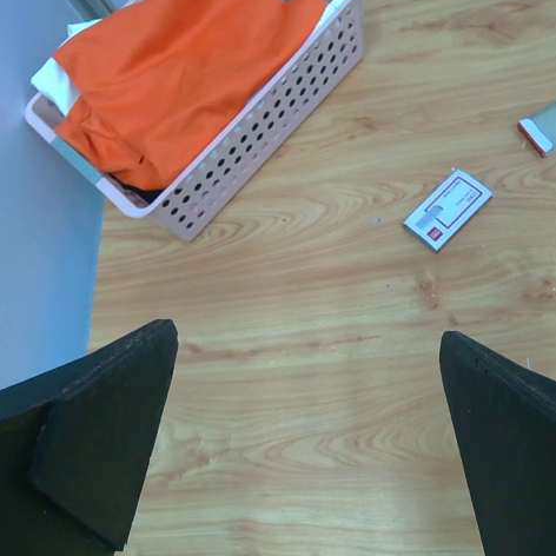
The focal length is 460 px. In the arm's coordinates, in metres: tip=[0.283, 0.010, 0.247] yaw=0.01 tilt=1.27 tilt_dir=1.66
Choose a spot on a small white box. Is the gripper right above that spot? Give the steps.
Small white box: pixel (461, 196)
Going straight down, the gripper lands at: (383, 412)
Offset right in the picture ≈ 0.074 m
Offset up in the picture ≈ 0.173 m
Picture right, in the arm's axes = (cos(yaw), sin(yaw)) = (cos(0.01), sin(0.01)) = (1.000, 0.010)
Picture up, in the arm's axes = (-sin(yaw), cos(yaw)) = (-0.010, 1.000)
Move = offset right × picture right + offset up × picture up = 0.074 × (1.000, 0.010) + 0.173 × (-0.010, 1.000) = (0.072, 0.174) m
Target = tip + move = (0.283, 0.010) + (0.072, 0.174) = (0.355, 0.184) m
Distance to move = √(0.072² + 0.174²) = 0.188 m
Lined up (within 0.02 m)? 0.188 ≥ 0.02, so no
